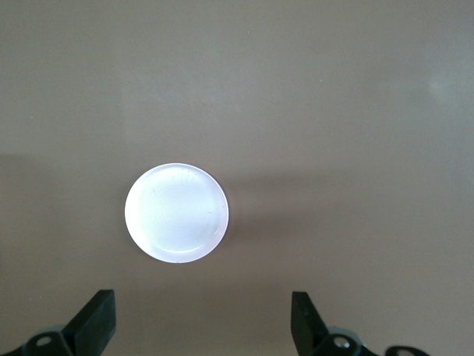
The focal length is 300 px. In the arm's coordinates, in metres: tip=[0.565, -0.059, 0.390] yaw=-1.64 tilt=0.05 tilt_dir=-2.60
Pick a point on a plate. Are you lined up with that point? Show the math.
Plate: at (176, 204)
Going straight down, the gripper lands at: (212, 189)
Offset right in the image ~ -0.066 m
Offset up in the image ~ -0.029 m
Image right, in the arm's axes = (cos(yaw), sin(yaw)) = (cos(-1.64), sin(-1.64)) = (-0.069, -0.998)
Image up, in the arm's axes = (-sin(yaw), cos(yaw)) = (0.998, -0.069)
Move = offset right * image right + offset up * image up = -0.066 * (-0.069, -0.998) + (-0.029) * (0.998, -0.069) = (-0.024, 0.068) m
Target = tip + move = (0.565, -0.059) + (-0.024, 0.068) = (0.541, 0.009) m
Distance to move = sqrt((-0.024)**2 + 0.068**2) = 0.072 m
Lined up (within 0.02 m)? 0.072 >= 0.02, so no
